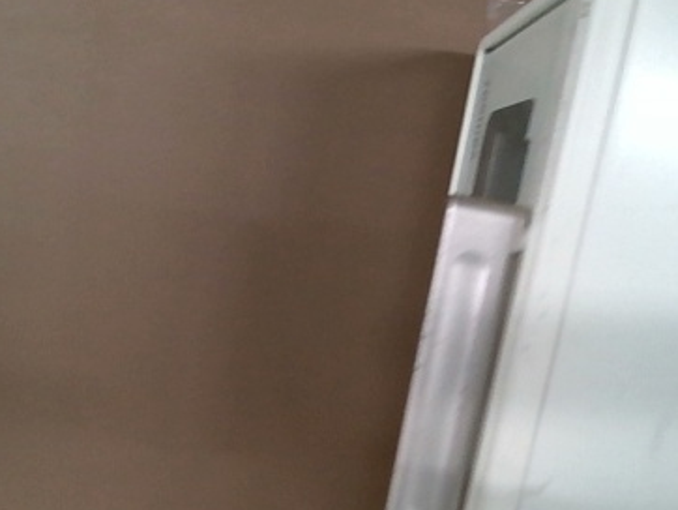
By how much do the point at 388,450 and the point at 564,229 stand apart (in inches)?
10.47

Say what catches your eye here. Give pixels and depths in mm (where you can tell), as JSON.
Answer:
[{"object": "handle", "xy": [459, 366], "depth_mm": 248}, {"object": "door", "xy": [502, 141]}]

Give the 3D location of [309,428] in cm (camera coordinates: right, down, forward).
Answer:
(-1.8, 11.0, 44.9)

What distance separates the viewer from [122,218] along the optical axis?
0.429 m

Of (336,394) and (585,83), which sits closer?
(585,83)

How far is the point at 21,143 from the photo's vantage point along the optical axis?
1.383 ft

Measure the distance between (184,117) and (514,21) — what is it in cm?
19.5

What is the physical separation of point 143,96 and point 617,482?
0.323m

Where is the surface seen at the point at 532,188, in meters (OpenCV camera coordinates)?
(0.064, -0.022, 0.241)

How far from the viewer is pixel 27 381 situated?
0.438 metres

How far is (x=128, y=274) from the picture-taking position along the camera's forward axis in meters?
0.433

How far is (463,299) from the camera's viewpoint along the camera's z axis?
9.69 inches

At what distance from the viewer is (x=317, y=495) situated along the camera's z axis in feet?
1.493

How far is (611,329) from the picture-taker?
23.1 centimetres

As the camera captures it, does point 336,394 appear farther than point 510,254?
Yes

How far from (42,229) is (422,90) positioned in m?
0.237

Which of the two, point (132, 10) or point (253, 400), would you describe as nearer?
point (132, 10)

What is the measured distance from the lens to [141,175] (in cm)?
42.7
